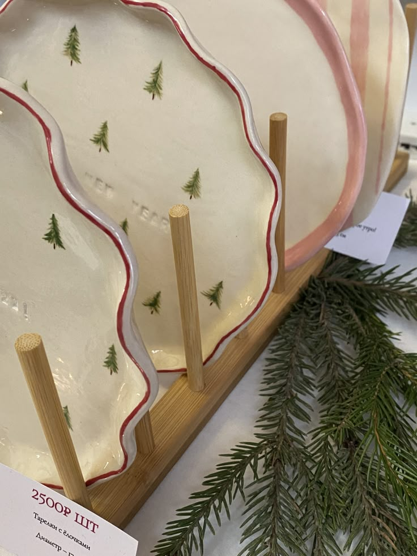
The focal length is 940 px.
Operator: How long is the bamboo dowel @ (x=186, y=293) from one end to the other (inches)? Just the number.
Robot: 3.5
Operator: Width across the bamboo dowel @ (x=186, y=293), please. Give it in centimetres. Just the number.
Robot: 0.9
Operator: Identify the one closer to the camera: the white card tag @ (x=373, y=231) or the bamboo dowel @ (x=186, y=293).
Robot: bamboo dowel
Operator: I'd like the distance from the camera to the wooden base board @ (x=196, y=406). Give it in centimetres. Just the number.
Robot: 49.8
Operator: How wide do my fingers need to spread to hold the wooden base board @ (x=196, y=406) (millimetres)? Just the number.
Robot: 26
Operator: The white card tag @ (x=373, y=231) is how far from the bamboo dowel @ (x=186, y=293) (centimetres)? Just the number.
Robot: 20.3
